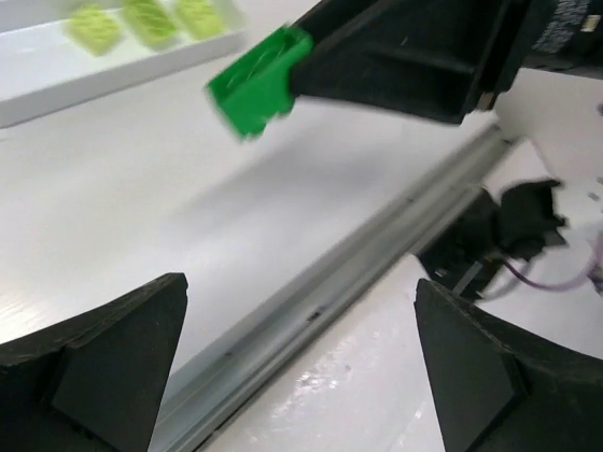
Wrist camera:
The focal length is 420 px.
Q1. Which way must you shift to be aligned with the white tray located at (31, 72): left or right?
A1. left

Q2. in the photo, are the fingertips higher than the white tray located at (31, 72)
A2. no

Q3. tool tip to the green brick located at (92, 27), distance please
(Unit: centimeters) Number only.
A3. 36.2

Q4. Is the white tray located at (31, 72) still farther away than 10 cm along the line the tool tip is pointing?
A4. yes

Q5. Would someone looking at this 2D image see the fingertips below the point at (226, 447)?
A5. no

